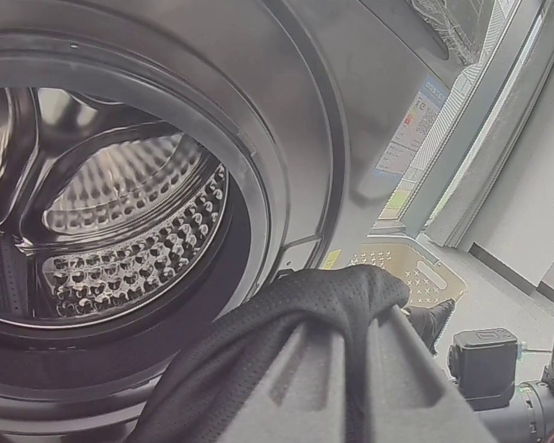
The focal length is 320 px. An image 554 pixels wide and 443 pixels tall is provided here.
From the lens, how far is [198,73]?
16.1 cm

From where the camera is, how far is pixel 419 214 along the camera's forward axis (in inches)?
76.50

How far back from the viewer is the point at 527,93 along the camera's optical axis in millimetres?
1510

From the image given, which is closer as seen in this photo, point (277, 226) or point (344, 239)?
point (277, 226)

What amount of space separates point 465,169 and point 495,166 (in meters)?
0.252

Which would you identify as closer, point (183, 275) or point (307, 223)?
point (307, 223)

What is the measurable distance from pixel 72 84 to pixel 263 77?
0.106m

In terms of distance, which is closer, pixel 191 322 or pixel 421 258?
pixel 191 322

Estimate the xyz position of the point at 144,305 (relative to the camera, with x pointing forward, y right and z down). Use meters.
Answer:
(0.369, -0.152, 0.101)

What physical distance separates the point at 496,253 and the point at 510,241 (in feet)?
0.474

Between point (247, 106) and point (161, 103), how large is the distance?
0.184ft

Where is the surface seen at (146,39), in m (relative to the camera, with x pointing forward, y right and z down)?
(0.136, -0.069, -0.084)

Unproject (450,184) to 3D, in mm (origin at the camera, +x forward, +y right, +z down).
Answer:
(1837, 1107, -196)

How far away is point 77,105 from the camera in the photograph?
374mm

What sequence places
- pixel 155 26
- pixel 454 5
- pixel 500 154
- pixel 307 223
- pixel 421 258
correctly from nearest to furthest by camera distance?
pixel 155 26, pixel 454 5, pixel 307 223, pixel 421 258, pixel 500 154

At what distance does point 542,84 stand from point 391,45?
223.2 cm

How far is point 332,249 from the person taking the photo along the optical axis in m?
0.344

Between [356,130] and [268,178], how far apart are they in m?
0.082

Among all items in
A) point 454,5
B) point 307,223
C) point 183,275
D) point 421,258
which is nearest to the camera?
point 454,5

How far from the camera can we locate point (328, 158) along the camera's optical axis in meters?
0.253

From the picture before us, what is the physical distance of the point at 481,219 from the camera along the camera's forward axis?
201.1 centimetres

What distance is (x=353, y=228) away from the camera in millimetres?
342

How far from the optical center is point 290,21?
155 mm
